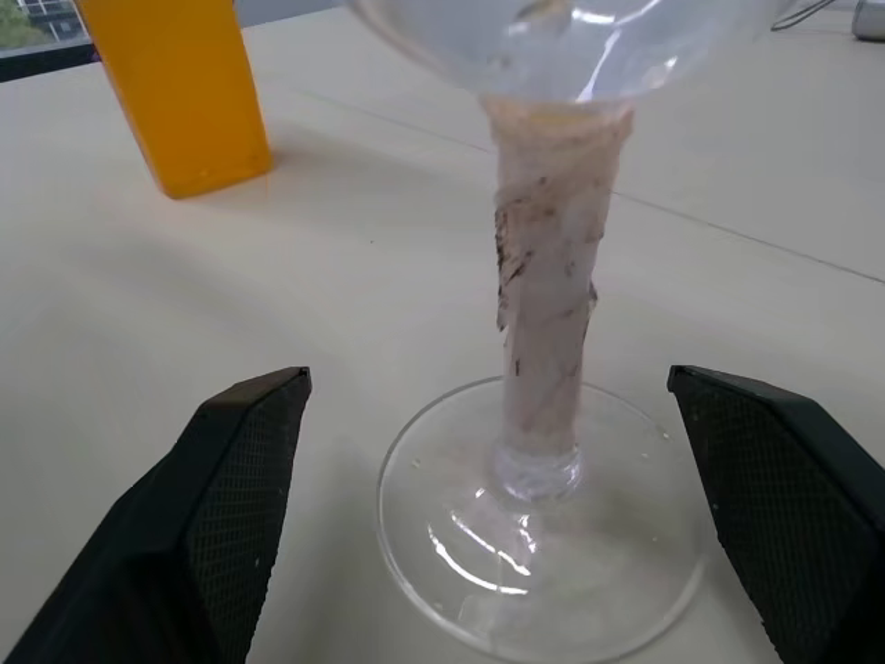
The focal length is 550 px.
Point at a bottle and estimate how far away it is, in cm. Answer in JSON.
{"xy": [173, 54], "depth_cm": 23.1}
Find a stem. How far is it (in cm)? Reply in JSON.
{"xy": [557, 151], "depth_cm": 6.7}
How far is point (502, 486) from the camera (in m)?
0.116
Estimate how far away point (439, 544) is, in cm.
10.8
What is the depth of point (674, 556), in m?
0.102
